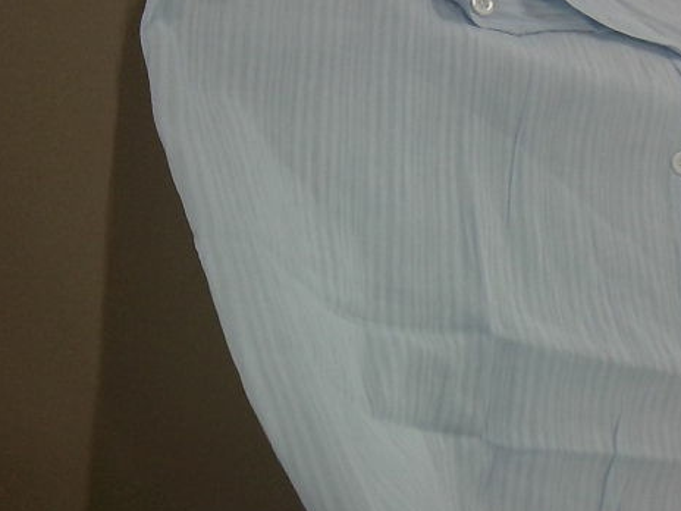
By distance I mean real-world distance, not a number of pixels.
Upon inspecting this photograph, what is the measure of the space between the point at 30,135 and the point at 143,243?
0.197 ft

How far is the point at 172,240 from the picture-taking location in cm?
26.5

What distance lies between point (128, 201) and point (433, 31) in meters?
0.16

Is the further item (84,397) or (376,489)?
(84,397)

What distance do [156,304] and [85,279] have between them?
2.7cm

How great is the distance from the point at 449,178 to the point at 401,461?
12.7 cm

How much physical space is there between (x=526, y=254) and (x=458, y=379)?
2.62 inches

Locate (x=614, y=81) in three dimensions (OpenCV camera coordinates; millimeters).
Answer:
(138, -88, 343)

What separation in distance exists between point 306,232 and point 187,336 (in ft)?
0.21

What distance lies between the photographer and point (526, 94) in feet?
1.07

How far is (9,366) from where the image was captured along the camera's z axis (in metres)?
0.24

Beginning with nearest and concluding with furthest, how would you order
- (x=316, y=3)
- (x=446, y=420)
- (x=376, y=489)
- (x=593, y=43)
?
(x=376, y=489)
(x=446, y=420)
(x=316, y=3)
(x=593, y=43)

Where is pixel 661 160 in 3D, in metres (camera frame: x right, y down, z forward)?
(0.159, -0.047, 0.335)

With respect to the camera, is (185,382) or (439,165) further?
(439,165)

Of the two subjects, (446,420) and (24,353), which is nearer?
(24,353)

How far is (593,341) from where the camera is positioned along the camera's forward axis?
29.2 centimetres

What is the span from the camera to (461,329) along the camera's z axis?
279mm

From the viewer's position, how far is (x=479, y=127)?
315mm

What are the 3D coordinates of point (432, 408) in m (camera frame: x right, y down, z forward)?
(0.036, 0.060, 0.265)

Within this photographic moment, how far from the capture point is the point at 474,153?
310mm

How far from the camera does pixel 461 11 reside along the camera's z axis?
33.5cm

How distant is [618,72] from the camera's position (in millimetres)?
345

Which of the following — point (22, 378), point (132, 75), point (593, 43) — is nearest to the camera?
point (22, 378)
